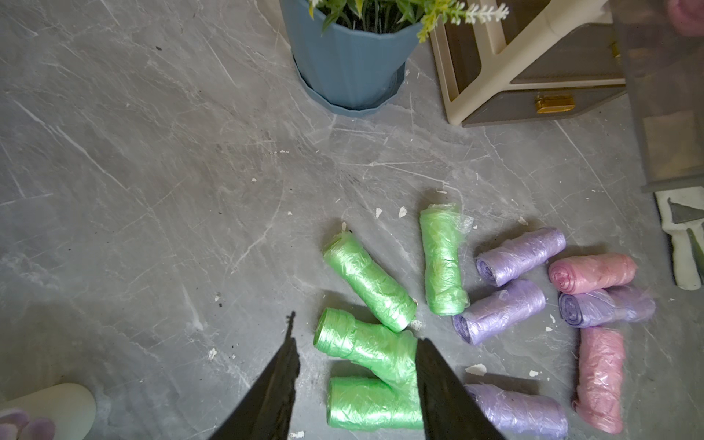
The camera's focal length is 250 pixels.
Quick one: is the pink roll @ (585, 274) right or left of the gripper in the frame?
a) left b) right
b
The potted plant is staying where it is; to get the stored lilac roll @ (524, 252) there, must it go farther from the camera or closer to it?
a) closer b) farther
a
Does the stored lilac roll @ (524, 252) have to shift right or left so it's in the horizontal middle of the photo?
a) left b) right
a
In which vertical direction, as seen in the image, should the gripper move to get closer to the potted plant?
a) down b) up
b
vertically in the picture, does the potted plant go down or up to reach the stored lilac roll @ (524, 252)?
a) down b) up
a
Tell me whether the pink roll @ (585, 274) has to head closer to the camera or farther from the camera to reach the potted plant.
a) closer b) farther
a
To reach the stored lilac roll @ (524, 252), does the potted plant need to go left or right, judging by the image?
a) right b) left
a
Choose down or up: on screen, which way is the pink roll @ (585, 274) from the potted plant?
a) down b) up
a
